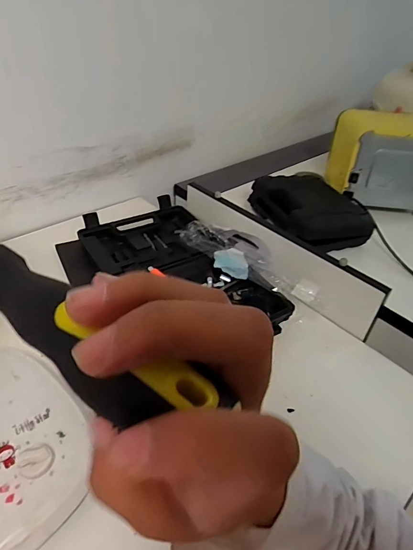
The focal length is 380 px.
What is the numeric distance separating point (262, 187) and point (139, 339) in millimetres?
712

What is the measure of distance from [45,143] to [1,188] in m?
0.108

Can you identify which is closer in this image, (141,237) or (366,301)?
(366,301)

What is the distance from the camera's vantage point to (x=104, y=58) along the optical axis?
697 mm

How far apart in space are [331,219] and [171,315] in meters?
0.642

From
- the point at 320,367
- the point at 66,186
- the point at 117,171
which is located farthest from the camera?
the point at 117,171

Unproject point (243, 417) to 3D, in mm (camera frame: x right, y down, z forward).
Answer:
(9, 35, 94)

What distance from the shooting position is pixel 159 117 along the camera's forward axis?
2.557ft

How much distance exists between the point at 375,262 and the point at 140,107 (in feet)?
1.804

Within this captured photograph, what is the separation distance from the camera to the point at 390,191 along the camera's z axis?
0.840 meters

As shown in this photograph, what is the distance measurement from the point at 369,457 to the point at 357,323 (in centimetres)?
17.7

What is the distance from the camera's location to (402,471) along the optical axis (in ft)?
1.537

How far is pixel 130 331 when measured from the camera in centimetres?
9.5

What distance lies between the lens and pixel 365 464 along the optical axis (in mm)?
484

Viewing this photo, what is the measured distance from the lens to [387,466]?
0.476 meters

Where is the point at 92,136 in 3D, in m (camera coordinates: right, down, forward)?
(-0.210, -0.255, 0.703)

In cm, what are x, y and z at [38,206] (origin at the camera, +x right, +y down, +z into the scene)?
(-31.4, -12.8, 71.0)

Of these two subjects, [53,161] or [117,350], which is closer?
[117,350]

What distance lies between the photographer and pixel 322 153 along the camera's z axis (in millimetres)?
1032

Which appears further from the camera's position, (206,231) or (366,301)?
(206,231)

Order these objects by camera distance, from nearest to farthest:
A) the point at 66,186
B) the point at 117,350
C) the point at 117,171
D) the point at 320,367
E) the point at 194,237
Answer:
the point at 117,350, the point at 320,367, the point at 194,237, the point at 66,186, the point at 117,171

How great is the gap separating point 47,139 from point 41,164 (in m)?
0.046

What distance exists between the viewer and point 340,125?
909 millimetres
